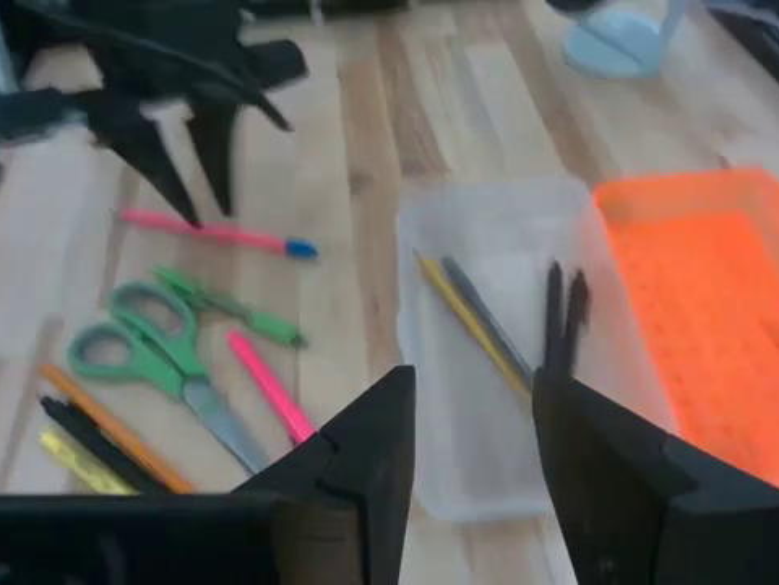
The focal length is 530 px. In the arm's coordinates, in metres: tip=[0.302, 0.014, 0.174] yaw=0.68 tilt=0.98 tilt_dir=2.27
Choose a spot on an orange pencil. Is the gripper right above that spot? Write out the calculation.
Orange pencil: at (55, 376)
Spot straight below the gripper: (459, 559)
Error right in the picture ≈ -0.253 m
Error up in the picture ≈ 0.107 m
Picture right, in the arm's axes = (cos(yaw), sin(yaw)) = (cos(0.68), sin(0.68)) = (0.778, 0.629)
Picture up, in the arm's axes = (-sin(yaw), cos(yaw)) = (-0.629, 0.778)
Move = error right × picture right + error up × picture up = -0.253 × (0.778, 0.629) + 0.107 × (-0.629, 0.778) = (-0.264, -0.076) m
Goal = tip + move = (0.302, 0.014) + (-0.264, -0.076) = (0.038, -0.062) m
Distance to move = √((-0.264)² + (-0.076)²) = 0.275 m
Lined up (within 0.02 m)? 0.275 ≥ 0.02, so no
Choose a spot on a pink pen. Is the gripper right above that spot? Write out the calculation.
Pink pen: at (297, 423)
Spot straight below the gripper: (459, 559)
Error right in the picture ≈ -0.091 m
Error up in the picture ≈ 0.071 m
Picture right, in the arm's axes = (cos(yaw), sin(yaw)) = (cos(0.68), sin(0.68)) = (0.778, 0.629)
Picture up, in the arm's axes = (-sin(yaw), cos(yaw)) = (-0.629, 0.778)
Move = error right × picture right + error up × picture up = -0.091 × (0.778, 0.629) + 0.071 × (-0.629, 0.778) = (-0.115, -0.002) m
Goal = tip + move = (0.302, 0.014) + (-0.115, -0.002) = (0.187, 0.012) m
Distance to move = √((-0.115)² + (-0.002)²) = 0.115 m
Lined up (within 0.02 m)? 0.115 ≥ 0.02, so no
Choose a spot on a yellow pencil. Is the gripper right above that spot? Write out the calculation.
Yellow pencil: at (430, 268)
Spot straight below the gripper: (459, 559)
Error right in the picture ≈ -0.013 m
Error up in the picture ≈ 0.181 m
Picture right, in the arm's axes = (cos(yaw), sin(yaw)) = (cos(0.68), sin(0.68)) = (0.778, 0.629)
Picture up, in the arm's axes = (-sin(yaw), cos(yaw)) = (-0.629, 0.778)
Move = error right × picture right + error up × picture up = -0.013 × (0.778, 0.629) + 0.181 × (-0.629, 0.778) = (-0.124, 0.133) m
Goal = tip + move = (0.302, 0.014) + (-0.124, 0.133) = (0.178, 0.147) m
Distance to move = √((-0.124)² + 0.133²) = 0.182 m
Lined up (within 0.02 m)? 0.182 ≥ 0.02, so no
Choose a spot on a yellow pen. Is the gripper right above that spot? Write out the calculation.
Yellow pen: at (70, 455)
Spot straight below the gripper: (459, 559)
Error right in the picture ≈ -0.221 m
Error up in the picture ≈ 0.054 m
Picture right, in the arm's axes = (cos(yaw), sin(yaw)) = (cos(0.68), sin(0.68)) = (0.778, 0.629)
Picture up, in the arm's axes = (-sin(yaw), cos(yaw)) = (-0.629, 0.778)
Move = error right × picture right + error up × picture up = -0.221 × (0.778, 0.629) + 0.054 × (-0.629, 0.778) = (-0.206, -0.097) m
Goal = tip + move = (0.302, 0.014) + (-0.206, -0.097) = (0.096, -0.083) m
Distance to move = √((-0.206)² + (-0.097)²) = 0.228 m
Lined up (within 0.02 m)? 0.228 ≥ 0.02, so no
